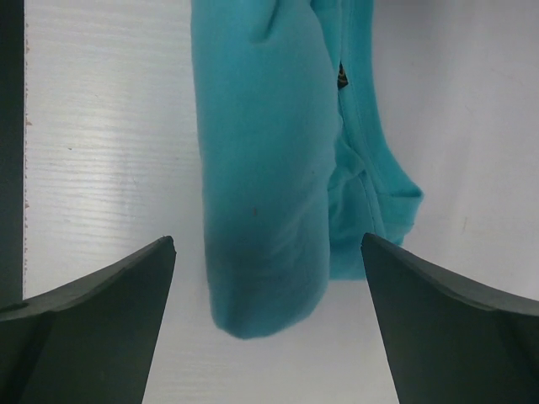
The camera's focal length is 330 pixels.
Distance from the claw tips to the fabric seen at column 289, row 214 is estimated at 0.026 metres.
